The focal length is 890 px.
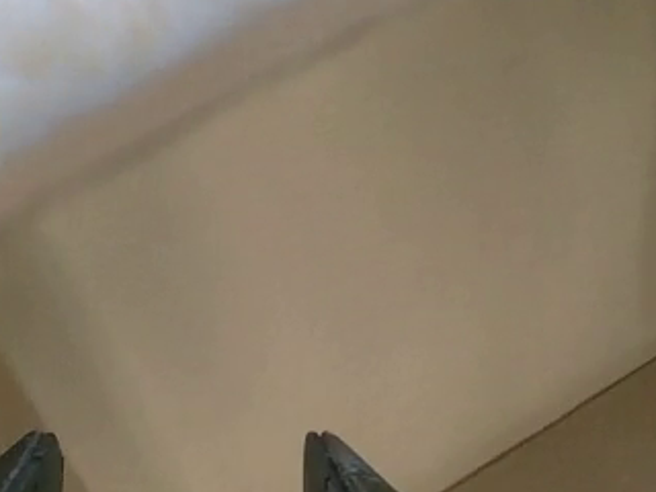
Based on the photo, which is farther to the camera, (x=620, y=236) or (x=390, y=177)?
(x=620, y=236)

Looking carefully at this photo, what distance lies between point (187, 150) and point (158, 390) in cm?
7.2

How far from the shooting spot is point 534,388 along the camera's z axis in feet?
1.032

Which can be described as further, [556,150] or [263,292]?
[556,150]

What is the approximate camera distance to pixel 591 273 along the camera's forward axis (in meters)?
0.307

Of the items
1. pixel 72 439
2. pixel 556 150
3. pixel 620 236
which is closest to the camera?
pixel 72 439

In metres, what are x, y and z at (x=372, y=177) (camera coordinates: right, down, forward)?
(0.011, -0.019, 0.257)

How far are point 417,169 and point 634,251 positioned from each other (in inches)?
3.69

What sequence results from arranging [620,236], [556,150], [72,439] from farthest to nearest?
[620,236]
[556,150]
[72,439]

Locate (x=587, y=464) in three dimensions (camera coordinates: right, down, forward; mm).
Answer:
(86, 74, 308)

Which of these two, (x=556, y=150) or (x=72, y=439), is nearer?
(x=72, y=439)

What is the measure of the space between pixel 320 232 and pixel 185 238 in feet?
0.127

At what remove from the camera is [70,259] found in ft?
0.781

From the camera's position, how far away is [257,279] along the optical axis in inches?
10.17

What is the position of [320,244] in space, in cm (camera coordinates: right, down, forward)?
(-0.3, 0.0, 26.0)

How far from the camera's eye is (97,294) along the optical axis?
0.244m

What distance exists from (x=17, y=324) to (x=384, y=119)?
116 mm

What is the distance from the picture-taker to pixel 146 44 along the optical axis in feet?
0.932

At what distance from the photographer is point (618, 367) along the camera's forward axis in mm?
329

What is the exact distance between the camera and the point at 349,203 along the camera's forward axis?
0.257 meters

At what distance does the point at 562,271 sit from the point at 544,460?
6.6cm

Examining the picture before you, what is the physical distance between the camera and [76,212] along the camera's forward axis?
23.6 centimetres
